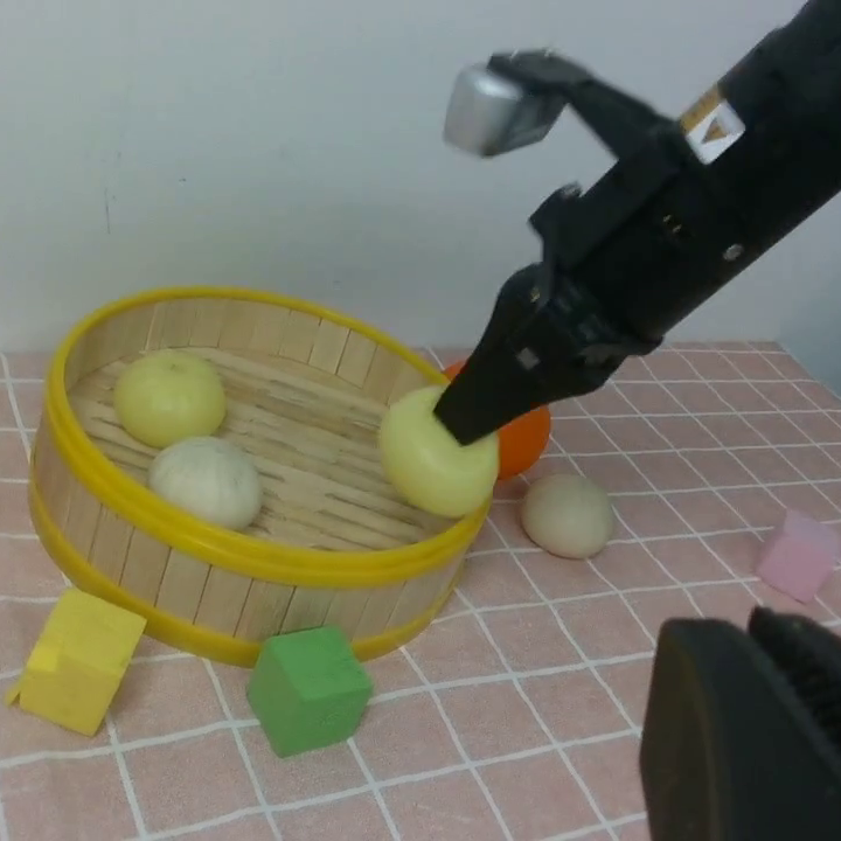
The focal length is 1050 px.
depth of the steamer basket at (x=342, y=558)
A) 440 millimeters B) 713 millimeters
A
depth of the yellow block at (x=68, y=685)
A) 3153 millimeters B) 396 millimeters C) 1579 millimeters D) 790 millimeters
B
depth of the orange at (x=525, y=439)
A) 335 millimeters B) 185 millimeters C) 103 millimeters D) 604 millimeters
D
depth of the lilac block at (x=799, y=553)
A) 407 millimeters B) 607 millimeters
B
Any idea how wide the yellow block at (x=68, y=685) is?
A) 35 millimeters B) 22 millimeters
A
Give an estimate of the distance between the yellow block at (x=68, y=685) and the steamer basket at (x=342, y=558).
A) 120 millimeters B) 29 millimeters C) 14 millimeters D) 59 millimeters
A
